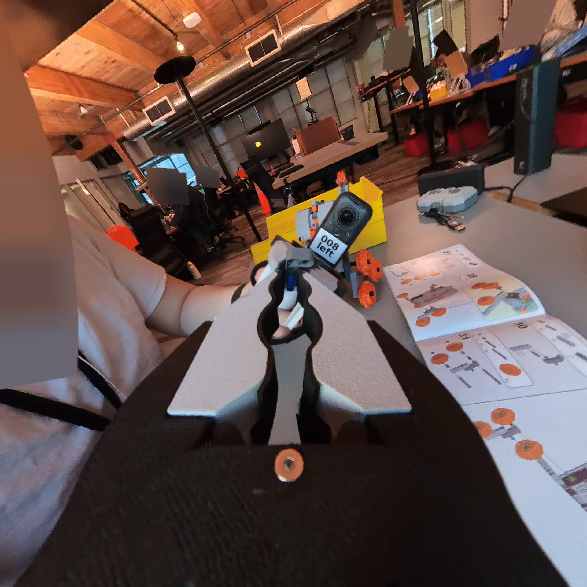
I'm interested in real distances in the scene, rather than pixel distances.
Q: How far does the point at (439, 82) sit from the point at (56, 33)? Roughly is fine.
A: They're about 4.0 meters apart.
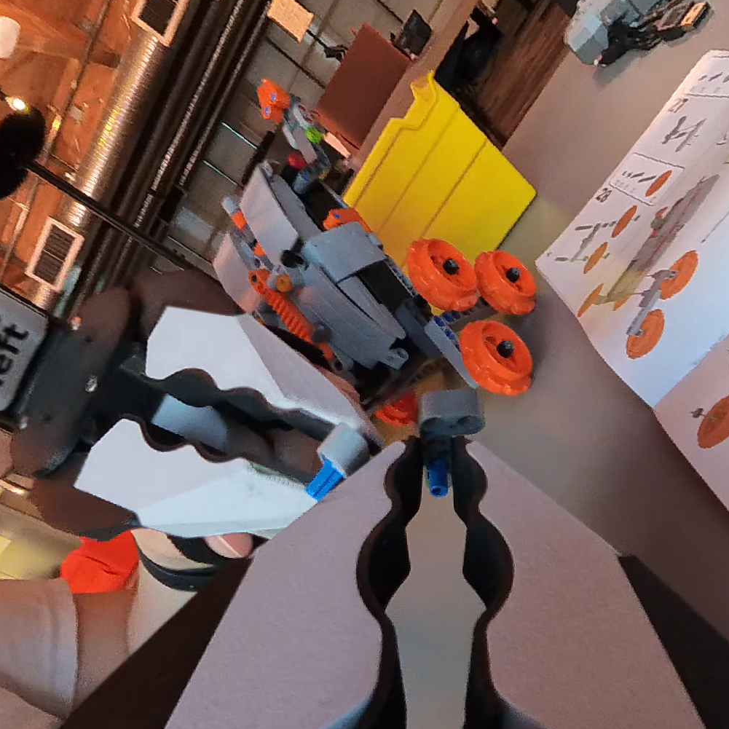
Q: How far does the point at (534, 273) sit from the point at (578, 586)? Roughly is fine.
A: They're about 0.3 meters apart.
